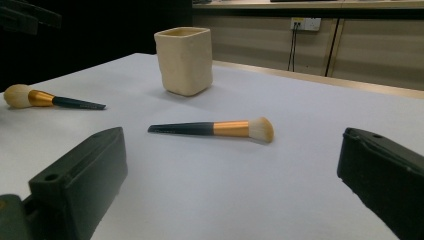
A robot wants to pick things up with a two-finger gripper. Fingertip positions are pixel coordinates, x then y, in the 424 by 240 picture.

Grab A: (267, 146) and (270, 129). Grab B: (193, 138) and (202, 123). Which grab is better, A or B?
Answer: B

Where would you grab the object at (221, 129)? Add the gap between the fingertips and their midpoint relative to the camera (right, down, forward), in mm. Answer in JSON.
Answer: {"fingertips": [[215, 146], [228, 120]], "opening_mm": 64, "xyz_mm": [15, 17, 294]}

